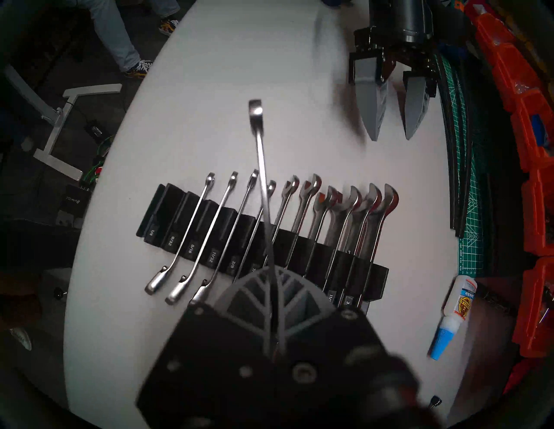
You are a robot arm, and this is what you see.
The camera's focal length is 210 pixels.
Question: What distance separates the blue cap @ column 441, row 343 from the camera? I need it in m. Use a full sentence.
Answer: Looking through the camera, the blue cap @ column 441, row 343 is about 0.203 m away.

Question: what is the distance from camera to point column 212, row 240 minus the distance to point column 203, row 327
I need it in m. Use a full sentence.
Answer: The range offset of point column 212, row 240 beyond point column 203, row 327 is 0.113 m.

Question: Say the depth of point column 149, row 50. I need it in m. Use a full sentence.
Answer: Point column 149, row 50 sits 1.180 m from the camera.

Question: Quick one: depth of point column 131, row 76? I need it in m. Use a full sentence.
Answer: The range from the camera to point column 131, row 76 is 1.116 m.

